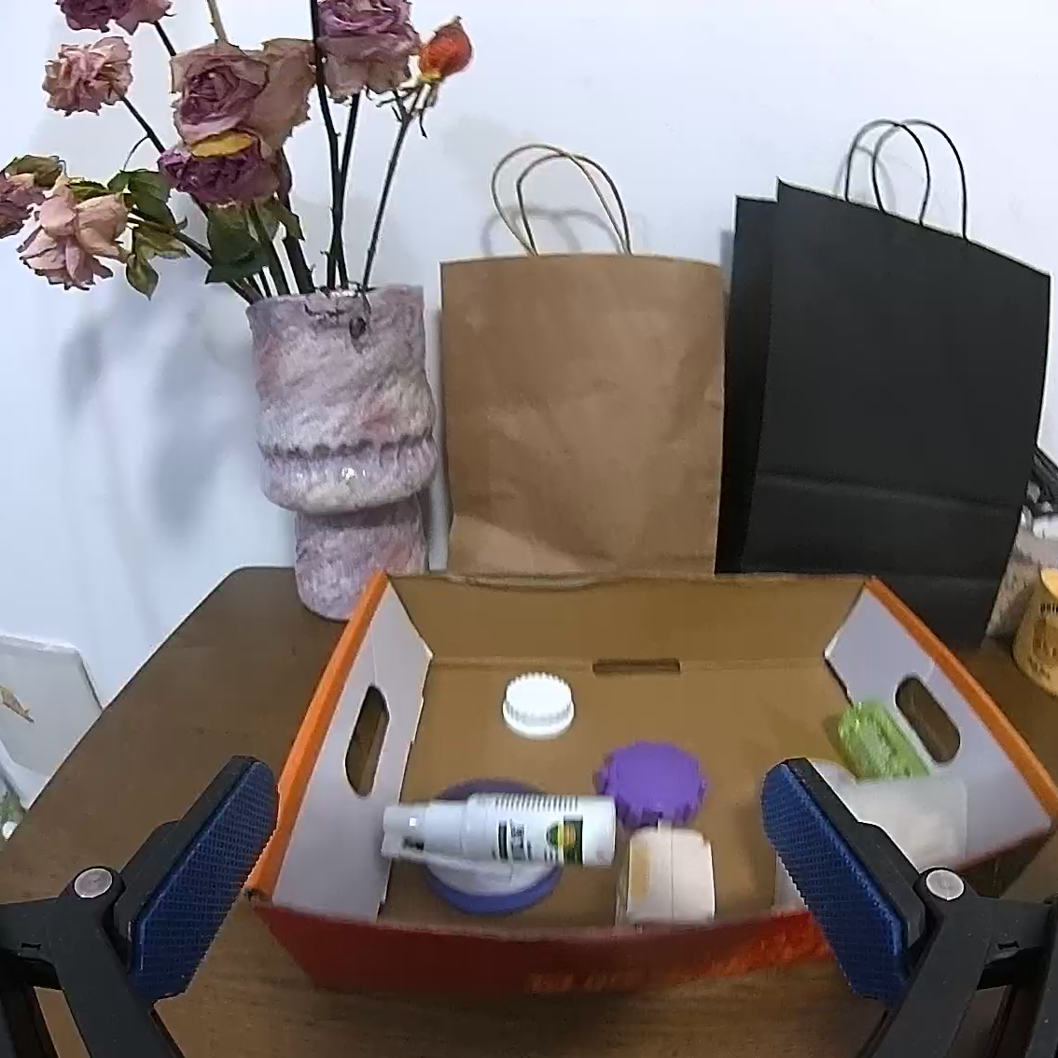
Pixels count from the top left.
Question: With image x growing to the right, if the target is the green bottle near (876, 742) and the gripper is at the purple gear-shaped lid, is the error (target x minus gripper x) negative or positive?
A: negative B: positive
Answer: B

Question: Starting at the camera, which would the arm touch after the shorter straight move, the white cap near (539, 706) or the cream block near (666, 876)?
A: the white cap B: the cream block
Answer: B

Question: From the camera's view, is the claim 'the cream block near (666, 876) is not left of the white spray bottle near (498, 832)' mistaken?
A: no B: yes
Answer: A

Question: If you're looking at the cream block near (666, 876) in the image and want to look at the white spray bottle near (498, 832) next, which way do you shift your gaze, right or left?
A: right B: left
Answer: B

